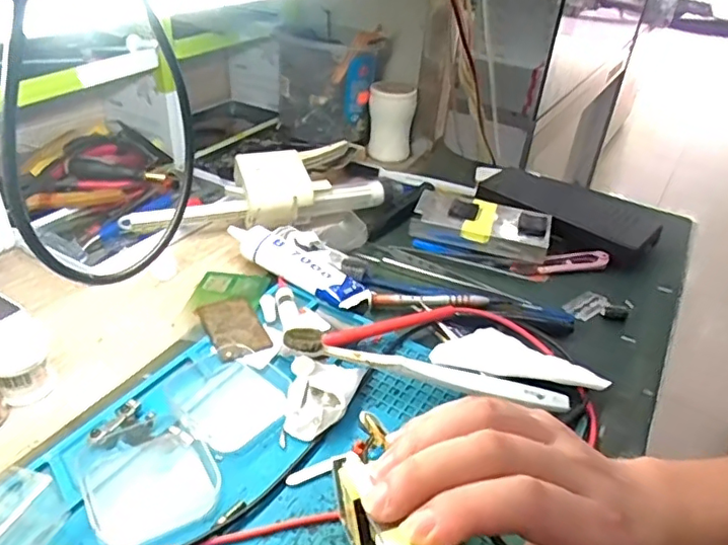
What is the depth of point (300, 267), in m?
0.47
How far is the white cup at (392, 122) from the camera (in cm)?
69.6
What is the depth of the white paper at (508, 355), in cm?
41.3
